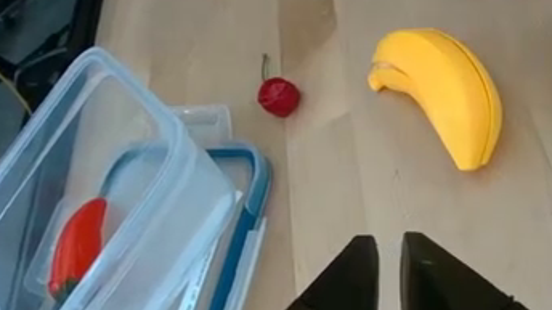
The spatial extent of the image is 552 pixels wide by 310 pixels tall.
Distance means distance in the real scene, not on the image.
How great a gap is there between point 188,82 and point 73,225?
0.451ft

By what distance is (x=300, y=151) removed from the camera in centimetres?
31.4

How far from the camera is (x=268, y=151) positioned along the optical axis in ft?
1.089

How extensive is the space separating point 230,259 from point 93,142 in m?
0.219

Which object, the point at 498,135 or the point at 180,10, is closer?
the point at 498,135

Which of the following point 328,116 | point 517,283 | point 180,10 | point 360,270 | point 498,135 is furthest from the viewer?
point 180,10

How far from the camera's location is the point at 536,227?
20.5 centimetres

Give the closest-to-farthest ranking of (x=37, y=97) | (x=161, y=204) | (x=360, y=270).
(x=360, y=270) → (x=161, y=204) → (x=37, y=97)

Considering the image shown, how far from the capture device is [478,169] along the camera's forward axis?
23.4 cm

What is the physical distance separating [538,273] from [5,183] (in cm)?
33.5

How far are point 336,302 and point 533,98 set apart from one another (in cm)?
20.0

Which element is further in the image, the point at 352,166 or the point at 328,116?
the point at 328,116

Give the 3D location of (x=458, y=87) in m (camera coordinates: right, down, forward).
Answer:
(0.083, -0.031, 0.228)

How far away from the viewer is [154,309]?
1.009ft

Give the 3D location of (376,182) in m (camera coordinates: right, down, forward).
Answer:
(0.053, 0.014, 0.269)

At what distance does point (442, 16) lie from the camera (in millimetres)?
289

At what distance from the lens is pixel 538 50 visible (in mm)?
240

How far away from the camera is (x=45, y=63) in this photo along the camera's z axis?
55.9cm

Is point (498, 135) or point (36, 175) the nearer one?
point (498, 135)

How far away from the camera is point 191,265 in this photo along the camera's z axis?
0.309 metres

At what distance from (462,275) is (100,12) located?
59.7 centimetres

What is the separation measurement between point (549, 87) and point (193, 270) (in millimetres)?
217

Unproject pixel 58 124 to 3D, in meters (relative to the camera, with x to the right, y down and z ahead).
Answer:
(-0.147, -0.020, 0.378)
